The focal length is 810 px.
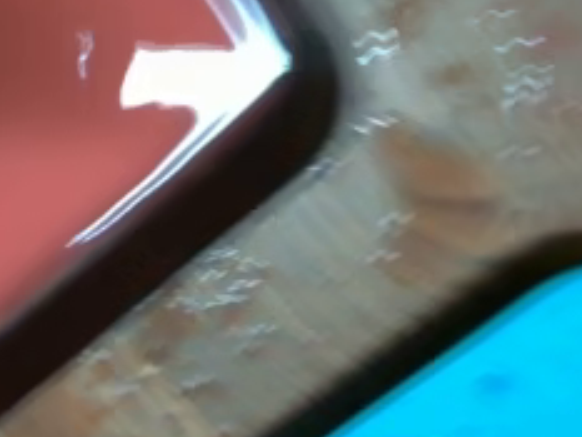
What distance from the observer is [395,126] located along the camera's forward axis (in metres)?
0.260

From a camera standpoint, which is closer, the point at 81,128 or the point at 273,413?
the point at 81,128

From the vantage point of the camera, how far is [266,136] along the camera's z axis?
0.229 meters

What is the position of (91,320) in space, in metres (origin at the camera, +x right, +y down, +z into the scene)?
(-0.058, 0.030, 0.231)

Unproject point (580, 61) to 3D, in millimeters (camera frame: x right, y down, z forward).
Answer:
(86, -48, 273)

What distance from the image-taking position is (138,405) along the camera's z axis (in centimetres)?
26.6

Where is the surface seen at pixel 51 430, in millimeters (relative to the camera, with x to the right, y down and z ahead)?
(-79, 70, 259)

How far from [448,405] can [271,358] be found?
0.069 m

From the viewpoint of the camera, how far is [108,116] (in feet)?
0.728

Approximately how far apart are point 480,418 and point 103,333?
148mm

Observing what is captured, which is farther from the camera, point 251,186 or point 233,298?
point 233,298

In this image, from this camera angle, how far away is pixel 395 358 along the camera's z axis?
0.292 m

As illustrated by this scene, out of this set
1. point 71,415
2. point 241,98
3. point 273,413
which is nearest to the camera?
point 241,98

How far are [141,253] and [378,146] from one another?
0.267 ft

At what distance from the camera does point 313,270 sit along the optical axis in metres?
0.269

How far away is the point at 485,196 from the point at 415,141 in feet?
0.108

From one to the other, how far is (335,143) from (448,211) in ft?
0.154

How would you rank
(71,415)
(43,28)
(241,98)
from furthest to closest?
(71,415) > (241,98) > (43,28)

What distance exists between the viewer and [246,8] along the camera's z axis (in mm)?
224

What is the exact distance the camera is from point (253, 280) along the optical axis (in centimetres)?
26.3

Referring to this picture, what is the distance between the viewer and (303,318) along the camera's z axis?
275mm

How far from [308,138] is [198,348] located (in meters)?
0.087

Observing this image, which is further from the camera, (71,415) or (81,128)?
(71,415)
